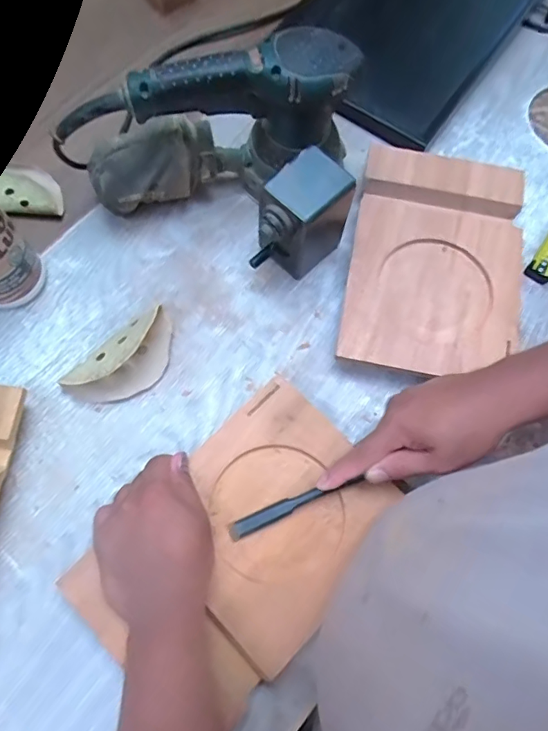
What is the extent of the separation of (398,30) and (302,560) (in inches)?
24.53

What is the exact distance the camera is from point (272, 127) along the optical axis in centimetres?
49.7

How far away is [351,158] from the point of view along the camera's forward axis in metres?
0.590

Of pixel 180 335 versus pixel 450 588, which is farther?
pixel 180 335

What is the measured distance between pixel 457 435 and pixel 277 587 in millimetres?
189

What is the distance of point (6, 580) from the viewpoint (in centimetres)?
43.4

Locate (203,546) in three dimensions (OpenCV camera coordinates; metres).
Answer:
(-0.053, 0.136, 0.383)

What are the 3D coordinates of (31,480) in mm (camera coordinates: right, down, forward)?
(-220, 104, 461)

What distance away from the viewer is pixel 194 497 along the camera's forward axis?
1.345 ft

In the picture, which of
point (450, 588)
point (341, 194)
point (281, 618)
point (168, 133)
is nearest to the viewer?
point (450, 588)

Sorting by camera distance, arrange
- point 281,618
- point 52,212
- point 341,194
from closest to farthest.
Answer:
point 281,618, point 341,194, point 52,212

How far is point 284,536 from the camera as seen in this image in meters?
0.426

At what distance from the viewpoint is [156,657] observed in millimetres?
331

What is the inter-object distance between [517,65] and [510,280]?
32.4 cm

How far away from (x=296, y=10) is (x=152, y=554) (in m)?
0.670

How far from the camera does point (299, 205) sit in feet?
1.443

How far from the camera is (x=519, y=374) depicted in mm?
370

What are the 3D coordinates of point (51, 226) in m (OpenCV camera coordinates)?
(-0.243, -0.152, 0.555)

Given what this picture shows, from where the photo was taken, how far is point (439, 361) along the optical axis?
0.476 metres

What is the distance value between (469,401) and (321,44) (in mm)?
325

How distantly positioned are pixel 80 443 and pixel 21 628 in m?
0.158

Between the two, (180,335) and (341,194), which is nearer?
(341,194)

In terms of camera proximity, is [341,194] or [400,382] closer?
[341,194]
